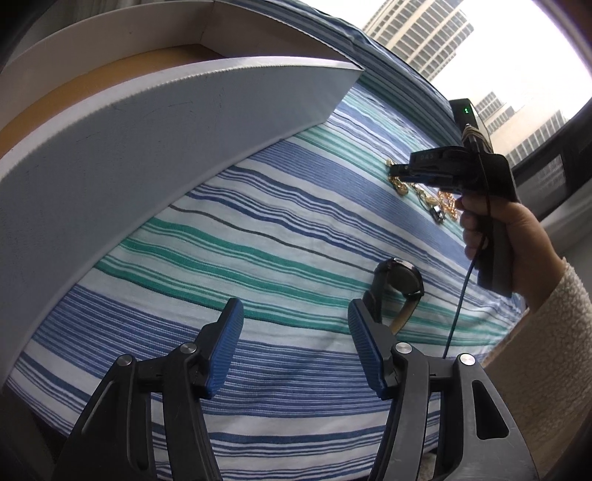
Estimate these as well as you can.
Operator: Which is further into the scene, point x=432, y=269 or the white open box at x=166, y=121?
Robot: point x=432, y=269
Operator: What's the camera depth reading for point x=337, y=88? No need to be exact.
Robot: roughly 217 mm
Operator: Which sits further from the lens, point x=446, y=319 or the black watch at x=397, y=285?
Robot: point x=446, y=319
Operator: Relative to the camera, is point x=254, y=319 nearer than point x=238, y=397?
Robot: nope
Operator: From the camera, how far is point x=320, y=335? No need to be exact.
Robot: roughly 158 mm
